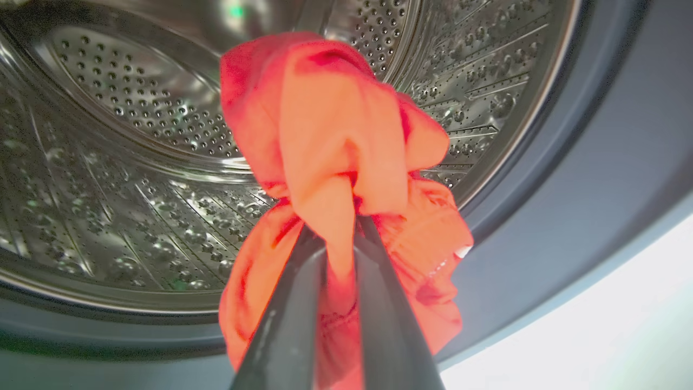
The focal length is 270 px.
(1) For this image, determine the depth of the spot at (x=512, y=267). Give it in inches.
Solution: 7.3 inches
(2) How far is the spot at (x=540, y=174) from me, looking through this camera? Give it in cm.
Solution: 17.9 centimetres
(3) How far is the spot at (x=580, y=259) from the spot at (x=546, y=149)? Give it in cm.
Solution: 7.3 centimetres
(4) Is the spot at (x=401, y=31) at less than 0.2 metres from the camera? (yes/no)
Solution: no
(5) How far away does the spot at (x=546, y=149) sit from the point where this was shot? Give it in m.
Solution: 0.177 metres
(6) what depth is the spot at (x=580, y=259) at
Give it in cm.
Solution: 15.3 centimetres
